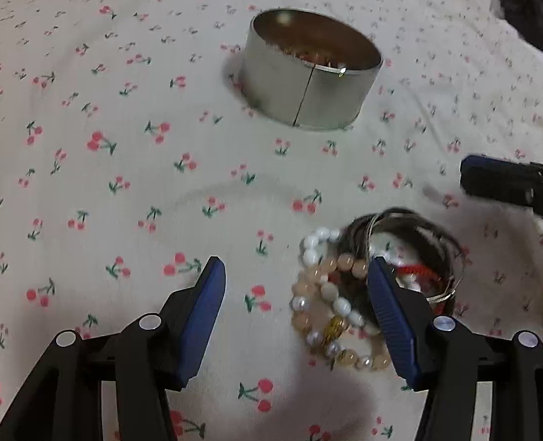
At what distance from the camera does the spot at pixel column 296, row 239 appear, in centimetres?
16.2
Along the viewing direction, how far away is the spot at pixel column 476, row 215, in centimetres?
19.0
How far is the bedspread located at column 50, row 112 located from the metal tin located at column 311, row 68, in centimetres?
17.4
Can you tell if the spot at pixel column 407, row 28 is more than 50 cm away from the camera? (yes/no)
No.
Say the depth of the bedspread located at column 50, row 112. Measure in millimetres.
155
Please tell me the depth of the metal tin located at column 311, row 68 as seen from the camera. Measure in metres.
0.159
